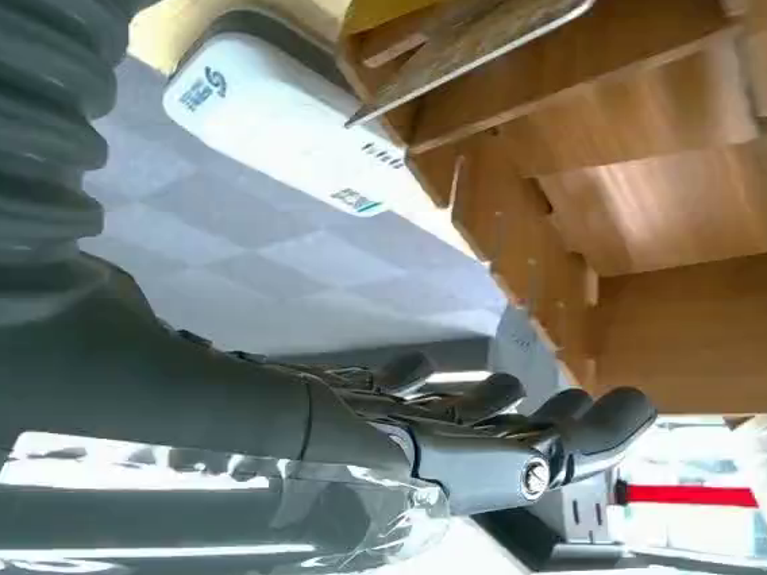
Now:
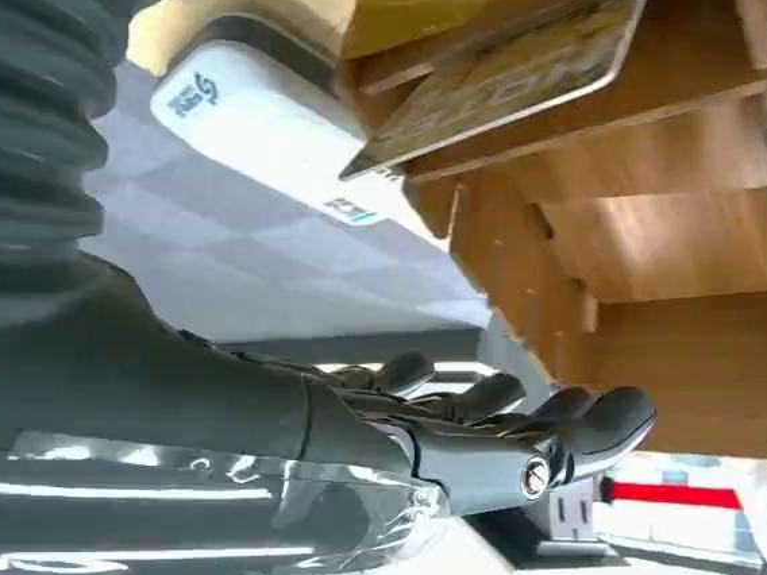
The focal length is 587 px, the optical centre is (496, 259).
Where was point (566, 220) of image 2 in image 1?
[563, 195]
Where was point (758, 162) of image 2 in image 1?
[739, 116]
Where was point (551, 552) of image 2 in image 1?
[567, 555]
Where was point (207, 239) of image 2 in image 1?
[215, 256]
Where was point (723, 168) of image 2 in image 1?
[706, 125]
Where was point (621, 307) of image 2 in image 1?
[621, 278]
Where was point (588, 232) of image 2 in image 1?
[585, 206]
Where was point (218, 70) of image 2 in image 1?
[226, 63]
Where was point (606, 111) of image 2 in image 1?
[592, 68]
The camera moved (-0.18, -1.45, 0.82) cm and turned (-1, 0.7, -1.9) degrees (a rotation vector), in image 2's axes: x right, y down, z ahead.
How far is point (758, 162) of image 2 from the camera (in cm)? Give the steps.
Match in image 1: (739, 116)
Lens distortion: small
Corrected for the turn = (739, 116) rotated by (1, -0.7, 1.9) degrees = (736, 114)
Disparity in y = 114 − 162 = -48 px
Pixels from centre = 114 − 259 = -145 px
Depth = (focal length × move down − pixels from centre × move ahead) / disparity = (587 × (-1.45) − (-145) × 0.82) / (-48) = (-851.15 − (-118.9)) / (-48) = -732.25 / (-48) = 15.3 cm
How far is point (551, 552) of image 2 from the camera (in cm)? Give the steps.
Match in image 1: (567, 555)
Lens distortion: small
Corrected for the turn = (567, 555) rotated by (1, -0.7, 1.9) degrees = (550, 544)
Disparity in y = 544 − 552 = -8 px, too small to triangulate
Depth by eye ≈ 119.1 cm
